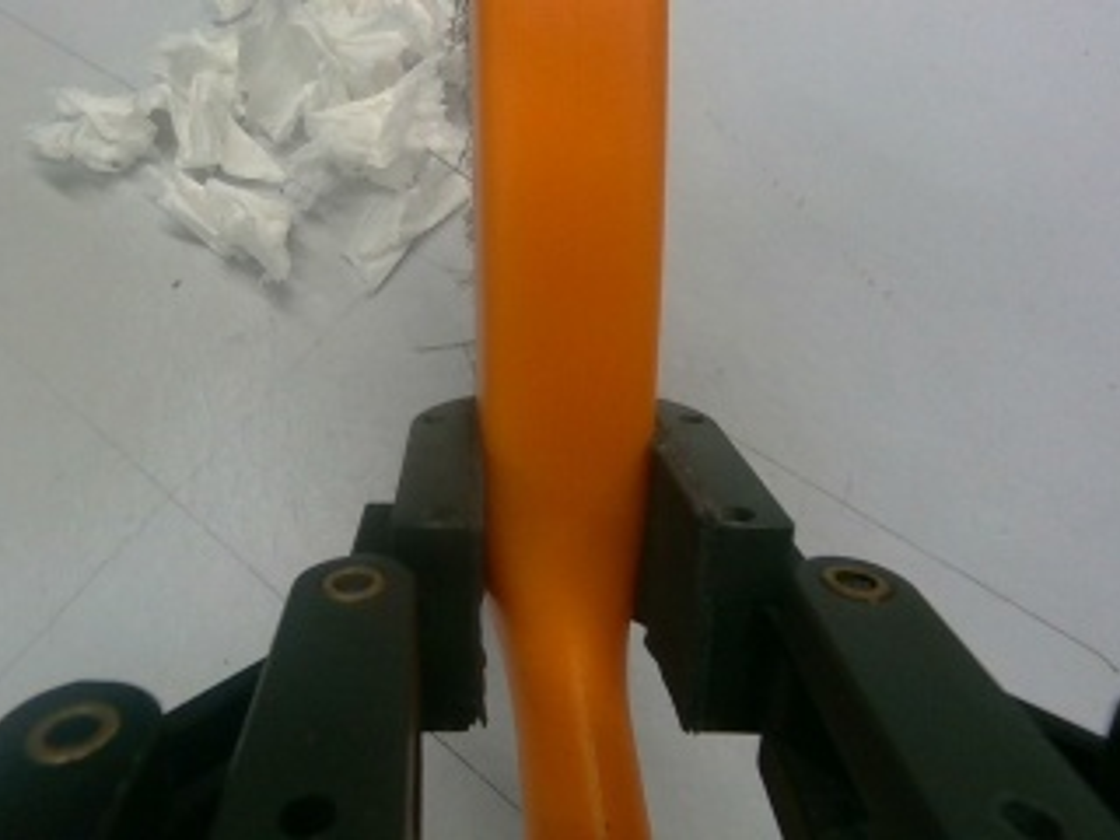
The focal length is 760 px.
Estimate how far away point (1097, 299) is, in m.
0.182
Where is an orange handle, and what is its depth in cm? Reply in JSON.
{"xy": [568, 54], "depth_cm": 8.3}
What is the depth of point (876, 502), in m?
0.167
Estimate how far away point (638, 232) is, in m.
0.088
